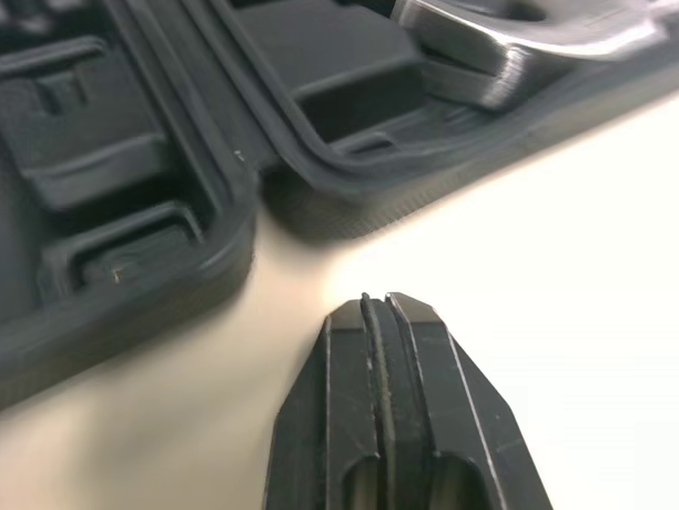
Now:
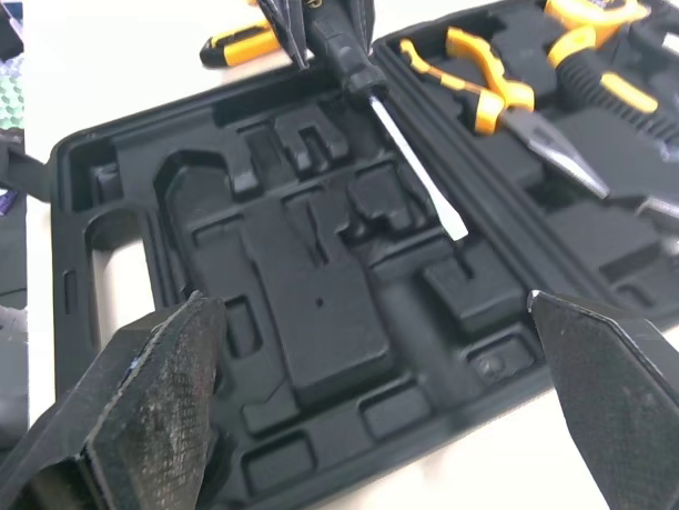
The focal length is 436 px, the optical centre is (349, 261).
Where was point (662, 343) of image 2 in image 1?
on the gripper
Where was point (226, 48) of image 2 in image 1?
out of view
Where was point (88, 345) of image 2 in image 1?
out of view
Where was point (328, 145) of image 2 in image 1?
out of view
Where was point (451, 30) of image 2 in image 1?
out of view
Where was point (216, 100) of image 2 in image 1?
out of view
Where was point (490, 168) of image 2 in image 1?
out of view
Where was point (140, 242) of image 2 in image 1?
out of view
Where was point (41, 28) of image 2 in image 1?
out of view
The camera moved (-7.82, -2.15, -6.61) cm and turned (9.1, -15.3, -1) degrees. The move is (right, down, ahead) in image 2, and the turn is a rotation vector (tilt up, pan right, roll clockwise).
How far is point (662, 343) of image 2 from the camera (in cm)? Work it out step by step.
Match in image 1: it moves with the camera, so can't triangulate
Depth by eye ≈ 6.6 cm
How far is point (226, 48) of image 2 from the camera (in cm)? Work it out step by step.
Match in image 1: out of view, so can't triangulate
Depth by eye ≈ 31.4 cm
